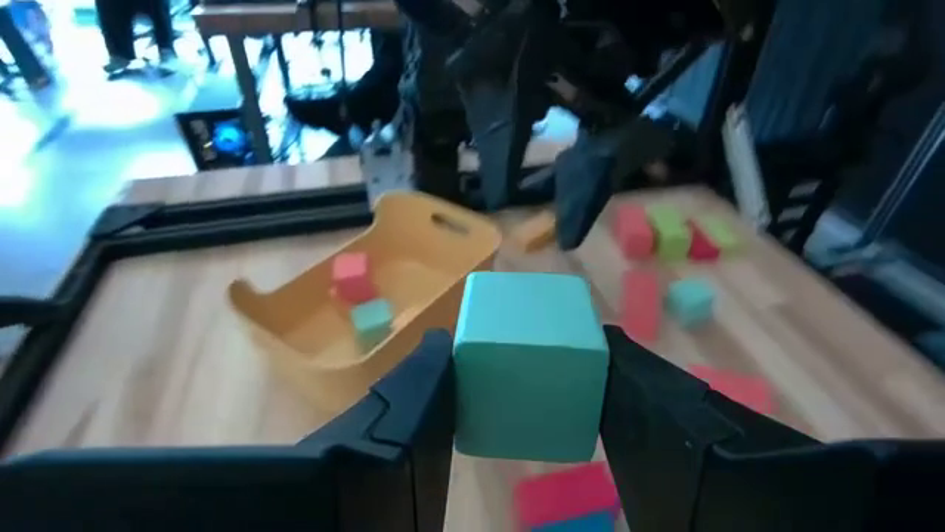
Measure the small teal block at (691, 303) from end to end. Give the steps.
Actual size ≈ 4.3 cm
Endpoints: (691, 278), (691, 325)
Apparent size = 325 - 278 = 47 px
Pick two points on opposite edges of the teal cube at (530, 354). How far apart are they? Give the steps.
Actual size ≈ 4.1 cm
Endpoints: (527, 458), (533, 273)
Apparent size = √((533 - 527)² + (458 - 273)²) = 185 px
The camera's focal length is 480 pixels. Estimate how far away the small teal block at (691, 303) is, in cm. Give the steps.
Distance = focal length × actual size / apparent size = 480 × 4.3 / 47 = 43.9 cm
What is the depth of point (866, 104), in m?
0.628
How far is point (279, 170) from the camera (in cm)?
65.4
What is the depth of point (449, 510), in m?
0.307
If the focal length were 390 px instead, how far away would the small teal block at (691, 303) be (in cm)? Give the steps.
Distance = focal length × actual size / apparent size = 390 × 4.3 / 47 = 35.7 cm
